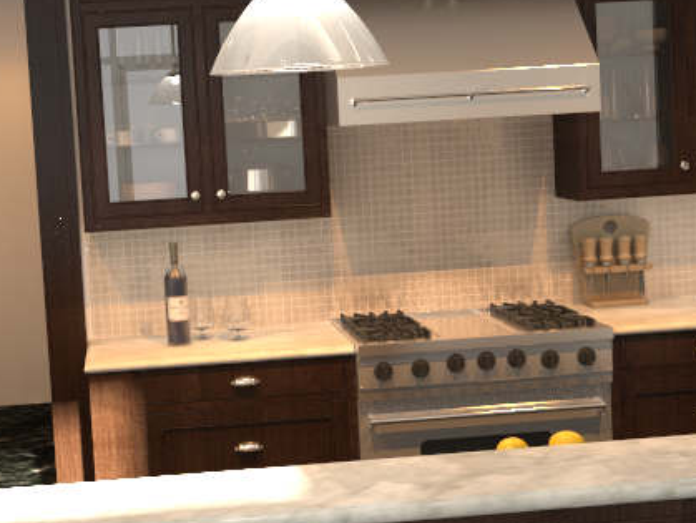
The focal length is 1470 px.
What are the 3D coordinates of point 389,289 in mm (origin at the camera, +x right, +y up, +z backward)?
(159, -110, -5759)

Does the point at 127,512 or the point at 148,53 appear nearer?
the point at 127,512

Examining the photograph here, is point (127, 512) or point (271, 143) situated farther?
point (271, 143)

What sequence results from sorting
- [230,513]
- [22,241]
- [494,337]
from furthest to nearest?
[22,241], [494,337], [230,513]

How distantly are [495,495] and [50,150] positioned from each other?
3457 mm

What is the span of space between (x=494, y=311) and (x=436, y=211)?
1.47ft

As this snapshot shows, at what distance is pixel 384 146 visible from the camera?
570 centimetres

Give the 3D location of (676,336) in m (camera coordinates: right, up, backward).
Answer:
(1.17, -0.27, -5.32)

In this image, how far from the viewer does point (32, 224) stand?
8.99 m

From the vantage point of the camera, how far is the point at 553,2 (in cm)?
539

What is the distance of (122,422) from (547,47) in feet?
6.53

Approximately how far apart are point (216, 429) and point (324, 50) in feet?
9.32

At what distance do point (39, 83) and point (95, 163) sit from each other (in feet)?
1.53

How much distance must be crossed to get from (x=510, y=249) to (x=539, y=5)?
0.99 m

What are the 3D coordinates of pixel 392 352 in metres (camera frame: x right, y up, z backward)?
(0.15, -0.31, -5.09)

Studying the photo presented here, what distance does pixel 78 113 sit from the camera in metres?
5.22

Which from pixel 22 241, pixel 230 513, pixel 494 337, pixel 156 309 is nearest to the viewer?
pixel 230 513

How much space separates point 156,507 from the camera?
2431mm

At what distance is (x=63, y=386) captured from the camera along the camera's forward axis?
5589 mm

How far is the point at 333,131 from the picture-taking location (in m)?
5.66

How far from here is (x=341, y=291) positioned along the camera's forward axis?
573cm

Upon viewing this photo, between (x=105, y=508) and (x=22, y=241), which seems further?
(x=22, y=241)

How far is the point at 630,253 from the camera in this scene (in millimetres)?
5831
